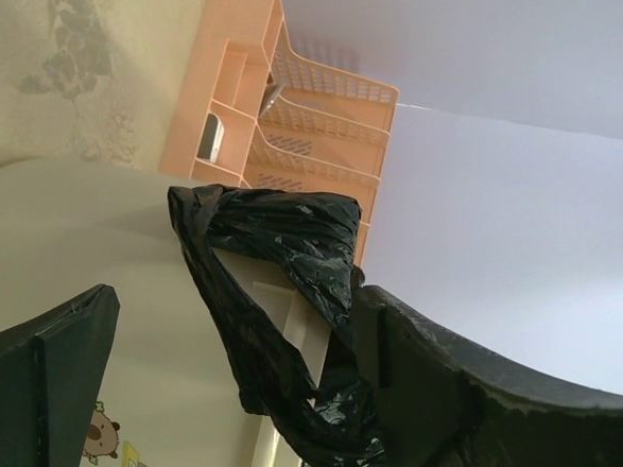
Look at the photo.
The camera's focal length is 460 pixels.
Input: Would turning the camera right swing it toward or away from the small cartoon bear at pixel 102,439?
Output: Away from
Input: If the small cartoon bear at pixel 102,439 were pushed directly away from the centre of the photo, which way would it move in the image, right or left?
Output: Left
